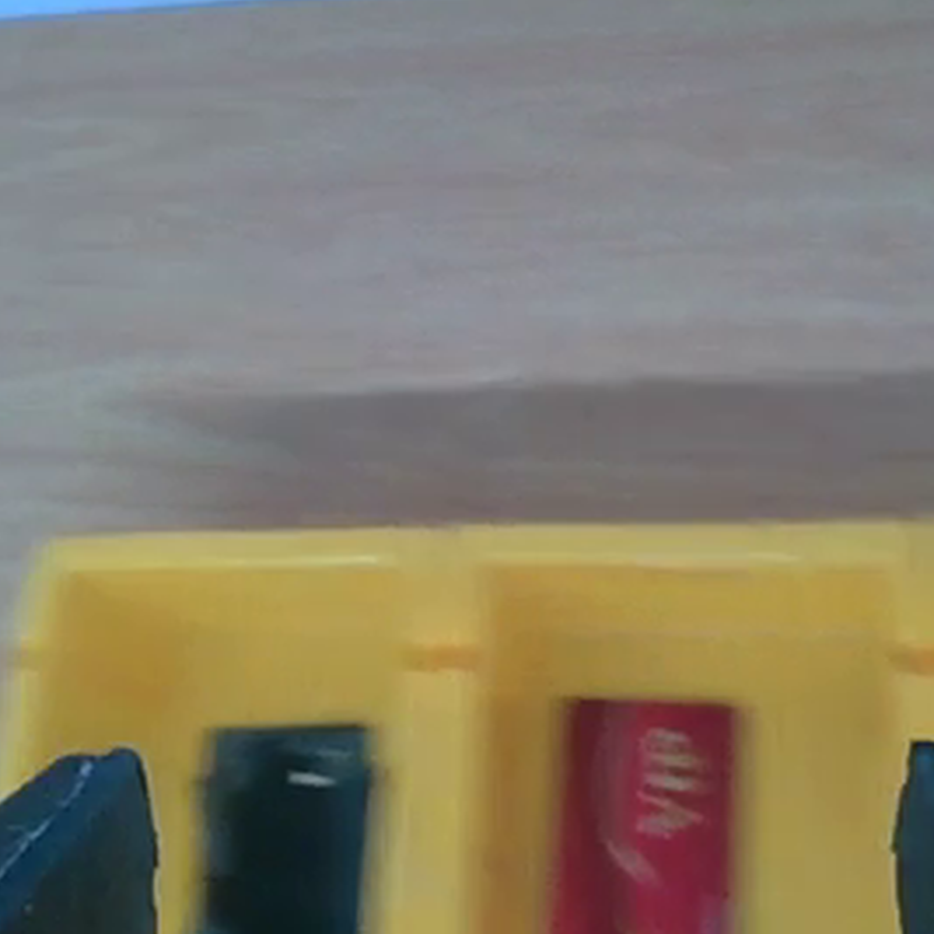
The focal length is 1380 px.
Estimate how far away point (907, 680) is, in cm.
32.0
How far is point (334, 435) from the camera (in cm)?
46.6
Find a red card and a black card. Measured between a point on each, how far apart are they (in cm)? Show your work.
Red card: at (648, 855), depth ≈ 38.4 cm
Black card: at (285, 893), depth ≈ 40.1 cm
Gap across the image ≈ 10.6 cm
Depth gap = 40.1 - 38.4 = 1.7 cm
Total distance = √(gap across the image² + depth gap²) = √(10.6² + 1.7²) = 10.7 cm
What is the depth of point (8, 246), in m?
0.529
